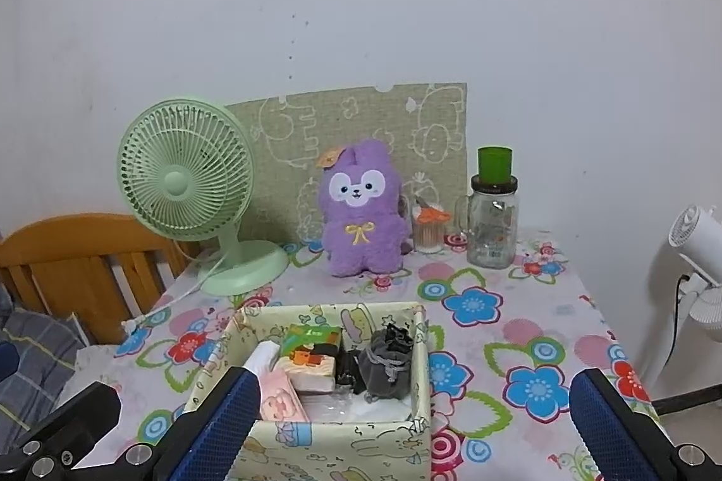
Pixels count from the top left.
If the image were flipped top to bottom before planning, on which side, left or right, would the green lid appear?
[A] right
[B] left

A

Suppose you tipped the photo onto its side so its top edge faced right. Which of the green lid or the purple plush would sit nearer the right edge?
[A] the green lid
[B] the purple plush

A

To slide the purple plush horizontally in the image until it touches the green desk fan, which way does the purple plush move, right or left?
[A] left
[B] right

A

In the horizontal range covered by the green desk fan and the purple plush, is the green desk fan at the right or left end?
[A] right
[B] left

B

